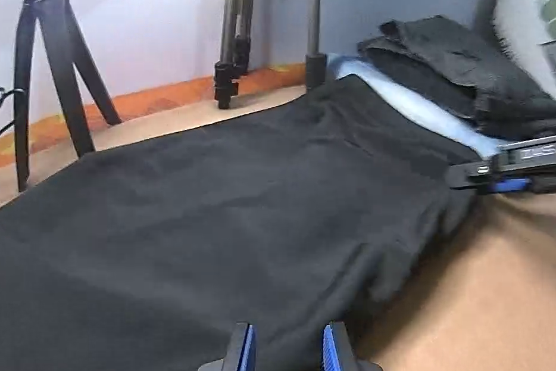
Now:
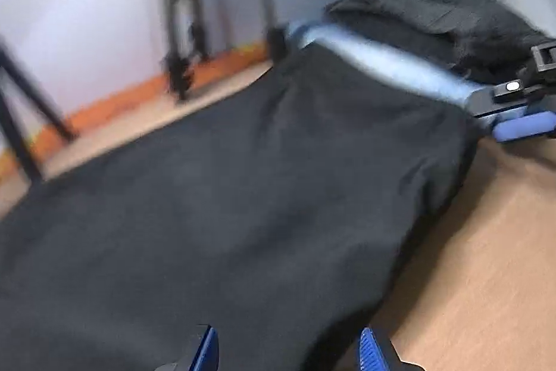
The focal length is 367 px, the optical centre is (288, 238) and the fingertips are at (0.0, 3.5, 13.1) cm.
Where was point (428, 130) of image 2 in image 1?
[442, 169]
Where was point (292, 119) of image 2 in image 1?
[326, 141]
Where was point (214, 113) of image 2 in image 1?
[257, 124]
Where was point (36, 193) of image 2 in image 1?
[82, 164]
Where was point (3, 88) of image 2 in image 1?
[69, 58]
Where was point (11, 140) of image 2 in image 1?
[63, 109]
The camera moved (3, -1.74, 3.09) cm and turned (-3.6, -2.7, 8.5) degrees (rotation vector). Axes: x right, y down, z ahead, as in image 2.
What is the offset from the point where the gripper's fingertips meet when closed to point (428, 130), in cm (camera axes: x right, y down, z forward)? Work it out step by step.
Match in image 1: (442, 169)
Lens distortion: noticeable, but triangulation still works here
With the camera's turn undone = (442, 169) rotated by (3.6, 2.7, -8.5) degrees = (451, 119)
Shift in x = 451 - 428 = 23 px
Pixels from centre = 451 - 288 = 163 px
Depth = (focal length * move right - pixels from centre * move ahead) / shift = (367 * 3 - 163 * 3.09) / 23 = (1101 - 503.67) / 23 = 597.33 / 23 = 26.0 cm
Right of the camera ~ 10.8 cm
Down from the camera ~ -8.2 cm
Offset = (right, down, depth) - fingertips = (10.8, -8.2, 26.0) - (0.0, 3.5, 13.1) = (10.8, -11.7, 12.9) cm
Between the fingers? no
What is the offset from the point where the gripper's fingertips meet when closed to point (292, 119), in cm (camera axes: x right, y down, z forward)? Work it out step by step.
Match in image 1: (326, 141)
Lens distortion: small
With the camera's turn undone = (326, 141) rotated by (3.6, 2.7, -8.5) degrees = (328, 109)
Shift in x = 328 - 292 = 36 px
Pixels from centre = 328 - 288 = 40 px
Depth = (focal length * move right - pixels from centre * move ahead) / shift = (367 * 3 - 40 * 3.09) / 36 = (1101 - 123.6) / 36 = 977.4 / 36 = 27.1 cm
Right of the camera ~ 0.3 cm
Down from the camera ~ -9.0 cm
Offset = (right, down, depth) - fingertips = (0.3, -9.0, 27.1) - (0.0, 3.5, 13.1) = (0.3, -12.5, 14.0) cm
Between the fingers? no
